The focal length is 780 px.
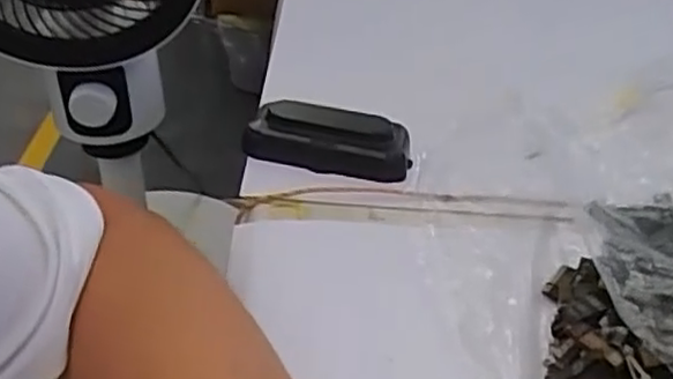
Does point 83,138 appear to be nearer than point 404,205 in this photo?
No

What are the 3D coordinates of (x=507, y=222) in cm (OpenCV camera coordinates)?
(10.2, 1.9, 46.6)

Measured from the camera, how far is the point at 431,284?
0.422 meters

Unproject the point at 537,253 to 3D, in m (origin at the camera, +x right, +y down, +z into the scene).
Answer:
(0.111, 0.035, 0.433)

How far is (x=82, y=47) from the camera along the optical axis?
0.583 metres

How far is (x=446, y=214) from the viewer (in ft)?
1.576

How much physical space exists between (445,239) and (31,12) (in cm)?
34.3

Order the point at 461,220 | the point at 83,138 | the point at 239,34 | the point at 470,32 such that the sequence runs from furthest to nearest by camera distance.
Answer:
the point at 239,34
the point at 470,32
the point at 83,138
the point at 461,220

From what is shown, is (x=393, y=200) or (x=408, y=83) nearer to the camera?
(x=393, y=200)

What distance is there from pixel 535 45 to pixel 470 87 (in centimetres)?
14.6

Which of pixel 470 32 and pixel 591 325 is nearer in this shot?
pixel 591 325

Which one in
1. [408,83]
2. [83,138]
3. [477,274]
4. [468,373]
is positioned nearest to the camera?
[468,373]

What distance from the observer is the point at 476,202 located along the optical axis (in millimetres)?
481

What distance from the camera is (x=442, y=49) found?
1292 millimetres

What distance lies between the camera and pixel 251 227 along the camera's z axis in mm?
457

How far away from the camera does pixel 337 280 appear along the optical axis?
438 mm

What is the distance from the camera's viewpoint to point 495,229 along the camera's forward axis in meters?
0.462

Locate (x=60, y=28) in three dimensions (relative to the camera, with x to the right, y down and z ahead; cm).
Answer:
(-20.5, -12.0, 57.1)

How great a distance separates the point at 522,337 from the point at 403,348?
59 millimetres

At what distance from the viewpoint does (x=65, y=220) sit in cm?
31.2

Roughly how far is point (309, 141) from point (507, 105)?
944 mm

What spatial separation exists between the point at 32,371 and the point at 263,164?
0.229 meters

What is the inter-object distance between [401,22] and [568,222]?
2.786ft
